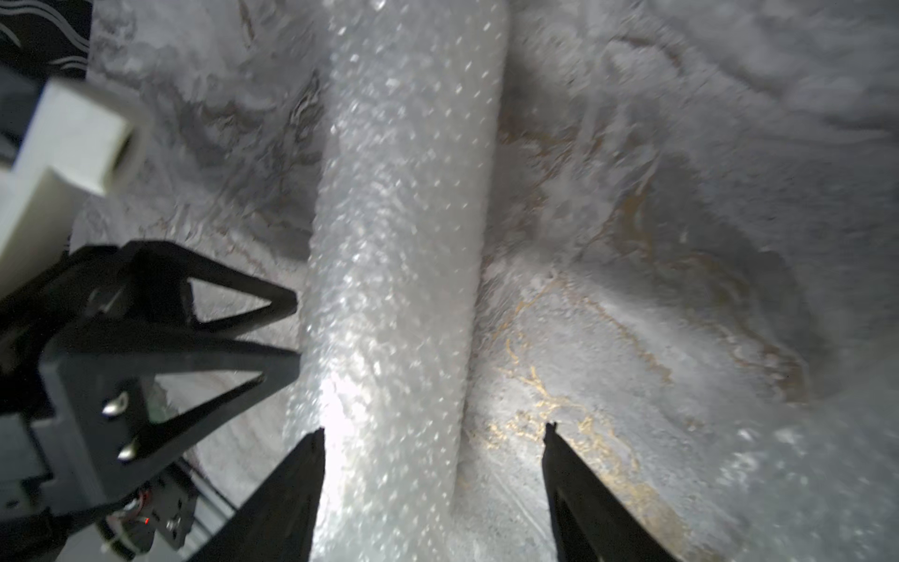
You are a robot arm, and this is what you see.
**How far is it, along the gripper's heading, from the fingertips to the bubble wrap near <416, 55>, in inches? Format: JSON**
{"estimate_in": 3.9}

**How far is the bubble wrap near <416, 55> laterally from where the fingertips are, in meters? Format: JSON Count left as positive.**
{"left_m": 0.010}

